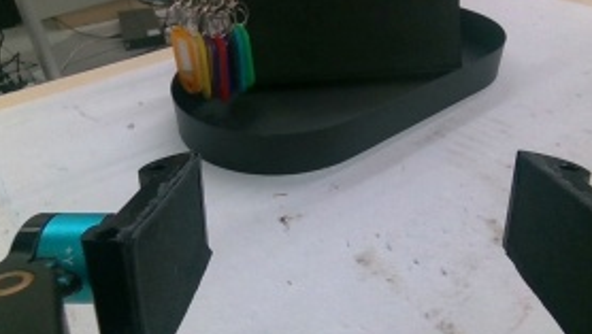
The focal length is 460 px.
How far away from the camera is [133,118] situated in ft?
1.15

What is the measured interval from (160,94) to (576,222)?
346 millimetres

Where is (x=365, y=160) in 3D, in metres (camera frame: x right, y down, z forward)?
(0.045, -0.004, 0.294)

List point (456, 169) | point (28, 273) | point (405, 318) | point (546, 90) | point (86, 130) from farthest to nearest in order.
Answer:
point (546, 90)
point (86, 130)
point (456, 169)
point (405, 318)
point (28, 273)

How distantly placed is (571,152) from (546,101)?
0.234ft

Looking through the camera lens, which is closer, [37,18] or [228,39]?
[228,39]

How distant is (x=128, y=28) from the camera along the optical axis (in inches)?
83.31

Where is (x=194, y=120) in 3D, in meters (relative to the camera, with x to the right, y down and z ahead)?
(-0.061, -0.028, 0.285)

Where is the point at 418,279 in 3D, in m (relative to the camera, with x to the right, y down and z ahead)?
(0.058, 0.053, 0.215)

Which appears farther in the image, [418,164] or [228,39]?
[228,39]

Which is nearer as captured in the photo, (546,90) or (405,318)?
(405,318)

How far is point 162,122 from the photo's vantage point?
0.34m

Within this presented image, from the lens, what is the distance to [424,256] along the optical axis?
226 mm

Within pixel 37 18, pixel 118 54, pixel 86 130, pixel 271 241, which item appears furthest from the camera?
pixel 118 54

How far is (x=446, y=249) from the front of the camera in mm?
229

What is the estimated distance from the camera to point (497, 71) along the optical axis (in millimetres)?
377

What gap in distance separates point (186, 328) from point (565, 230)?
0.16 meters

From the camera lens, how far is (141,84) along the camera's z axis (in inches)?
15.56

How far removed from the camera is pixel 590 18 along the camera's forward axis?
49.5cm

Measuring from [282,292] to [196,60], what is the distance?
175mm

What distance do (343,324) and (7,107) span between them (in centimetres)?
32.9

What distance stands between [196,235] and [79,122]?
0.955ft

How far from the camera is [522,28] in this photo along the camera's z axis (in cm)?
47.5
